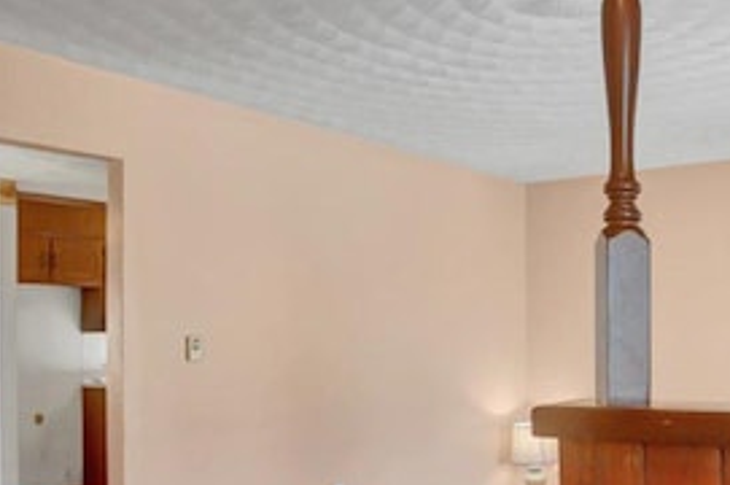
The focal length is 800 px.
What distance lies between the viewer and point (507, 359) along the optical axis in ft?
18.5

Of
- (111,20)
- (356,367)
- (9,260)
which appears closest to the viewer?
(111,20)

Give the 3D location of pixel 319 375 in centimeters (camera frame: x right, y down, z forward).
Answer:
(-23, 73, 446)

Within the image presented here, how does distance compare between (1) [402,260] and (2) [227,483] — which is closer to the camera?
(2) [227,483]

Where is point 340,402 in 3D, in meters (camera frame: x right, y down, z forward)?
(-0.12, 0.90, 4.55)

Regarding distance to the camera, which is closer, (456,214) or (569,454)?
(569,454)

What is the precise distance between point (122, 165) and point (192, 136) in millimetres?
377

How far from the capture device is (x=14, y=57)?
3580 millimetres

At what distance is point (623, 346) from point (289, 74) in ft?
9.63

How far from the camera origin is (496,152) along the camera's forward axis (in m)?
4.92

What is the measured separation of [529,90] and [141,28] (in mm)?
1551

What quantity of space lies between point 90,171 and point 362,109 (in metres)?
2.59

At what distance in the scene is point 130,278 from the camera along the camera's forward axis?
148 inches

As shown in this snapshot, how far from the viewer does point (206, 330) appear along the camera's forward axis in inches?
158

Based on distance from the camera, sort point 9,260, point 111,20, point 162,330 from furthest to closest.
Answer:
point 9,260 > point 162,330 > point 111,20

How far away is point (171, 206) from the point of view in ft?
13.0

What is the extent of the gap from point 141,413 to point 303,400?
0.91 metres

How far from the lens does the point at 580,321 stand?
5.49 meters

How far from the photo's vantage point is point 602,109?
385 centimetres

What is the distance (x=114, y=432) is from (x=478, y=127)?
90.6 inches

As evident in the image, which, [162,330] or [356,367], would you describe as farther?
[356,367]

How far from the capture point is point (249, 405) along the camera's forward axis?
13.6 feet

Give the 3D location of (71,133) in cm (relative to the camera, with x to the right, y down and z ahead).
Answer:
(-113, -41, 370)
